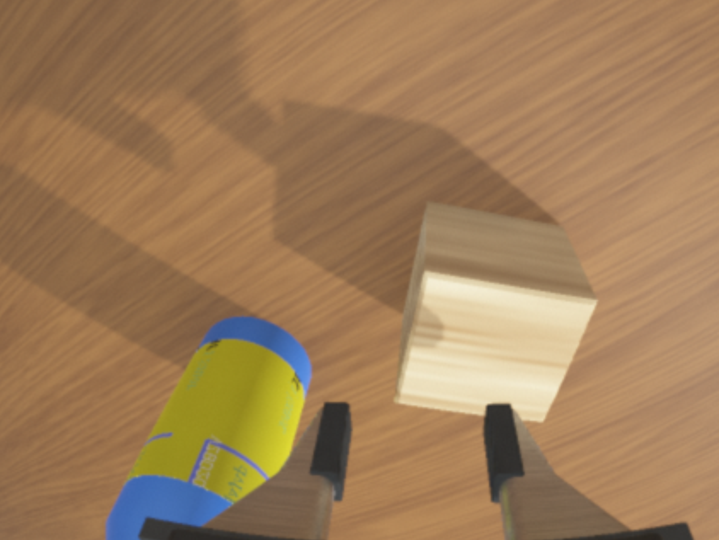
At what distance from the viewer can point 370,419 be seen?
0.761 feet

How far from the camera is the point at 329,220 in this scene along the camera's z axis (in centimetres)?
18.4

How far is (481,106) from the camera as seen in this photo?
15.6cm

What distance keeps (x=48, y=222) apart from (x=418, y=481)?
212 mm

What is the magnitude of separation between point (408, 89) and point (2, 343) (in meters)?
0.254

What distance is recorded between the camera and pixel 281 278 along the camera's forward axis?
19.9 cm

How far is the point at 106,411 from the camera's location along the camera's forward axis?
0.852ft

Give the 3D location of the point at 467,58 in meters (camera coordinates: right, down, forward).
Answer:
(0.032, -0.064, 0.149)

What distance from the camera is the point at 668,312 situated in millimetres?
185

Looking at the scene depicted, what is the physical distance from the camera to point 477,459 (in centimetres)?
23.9

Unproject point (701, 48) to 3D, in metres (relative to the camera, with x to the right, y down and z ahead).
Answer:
(0.109, -0.070, 0.134)

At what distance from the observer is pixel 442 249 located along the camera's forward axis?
146 millimetres
